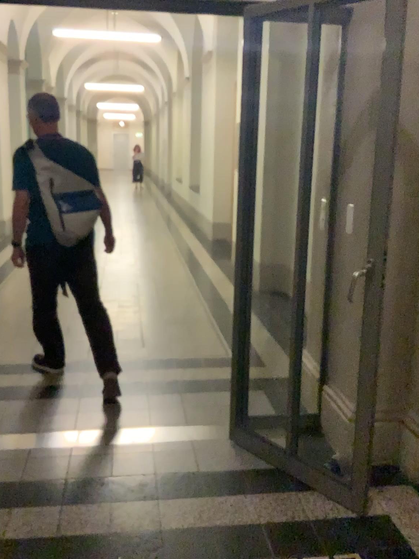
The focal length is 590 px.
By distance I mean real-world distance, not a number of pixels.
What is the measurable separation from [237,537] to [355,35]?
2204 mm

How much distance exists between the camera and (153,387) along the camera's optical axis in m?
3.71

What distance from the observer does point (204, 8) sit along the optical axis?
267 centimetres

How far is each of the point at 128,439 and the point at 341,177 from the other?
5.56 ft

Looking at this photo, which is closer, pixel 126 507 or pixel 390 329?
pixel 126 507

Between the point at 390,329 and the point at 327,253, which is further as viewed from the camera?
the point at 327,253

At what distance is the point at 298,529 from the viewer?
2.38m

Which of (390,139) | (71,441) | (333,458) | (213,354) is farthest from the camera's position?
(213,354)

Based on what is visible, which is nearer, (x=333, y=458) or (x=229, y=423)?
(x=333, y=458)

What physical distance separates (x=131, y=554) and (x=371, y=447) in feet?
4.14

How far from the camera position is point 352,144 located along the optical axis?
2774mm

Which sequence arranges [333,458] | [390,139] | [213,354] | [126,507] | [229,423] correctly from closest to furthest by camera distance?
[390,139] < [126,507] < [333,458] < [229,423] < [213,354]

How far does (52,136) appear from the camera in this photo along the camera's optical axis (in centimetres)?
343

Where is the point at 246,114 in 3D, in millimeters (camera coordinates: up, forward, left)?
(824, 2898, -183)

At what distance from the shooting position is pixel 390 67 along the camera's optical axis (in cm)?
213

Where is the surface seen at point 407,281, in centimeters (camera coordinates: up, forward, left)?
(-1, 280, -94)

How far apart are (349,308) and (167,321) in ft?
7.40

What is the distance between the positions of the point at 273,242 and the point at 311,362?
1.75 m

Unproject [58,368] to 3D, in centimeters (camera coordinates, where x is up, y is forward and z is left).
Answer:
(-57, 383, 98)

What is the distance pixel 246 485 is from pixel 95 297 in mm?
1482

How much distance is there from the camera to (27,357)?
4149mm

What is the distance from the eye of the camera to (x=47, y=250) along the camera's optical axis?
3450mm

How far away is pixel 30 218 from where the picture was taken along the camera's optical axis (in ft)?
11.1
